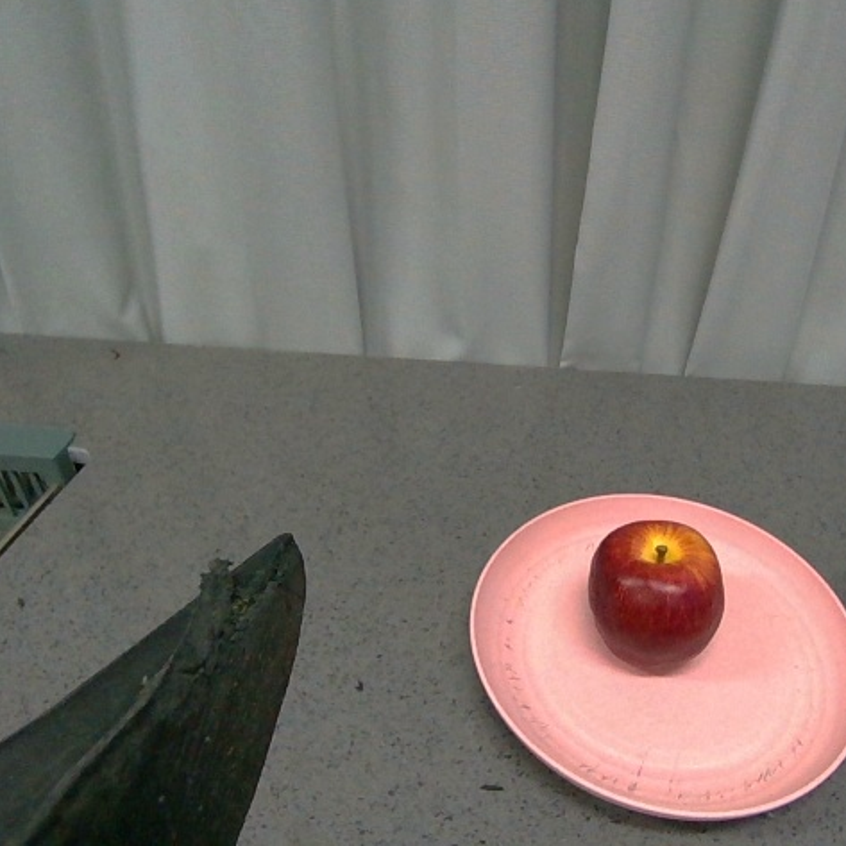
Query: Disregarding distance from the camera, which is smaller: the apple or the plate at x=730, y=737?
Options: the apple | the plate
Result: the apple
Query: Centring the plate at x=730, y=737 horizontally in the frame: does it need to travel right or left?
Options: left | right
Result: left
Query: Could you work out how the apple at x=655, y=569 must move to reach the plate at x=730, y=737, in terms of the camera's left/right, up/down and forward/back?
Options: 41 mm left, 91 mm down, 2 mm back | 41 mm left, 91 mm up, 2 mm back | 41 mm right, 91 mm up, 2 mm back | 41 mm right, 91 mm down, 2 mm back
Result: 41 mm right, 91 mm down, 2 mm back
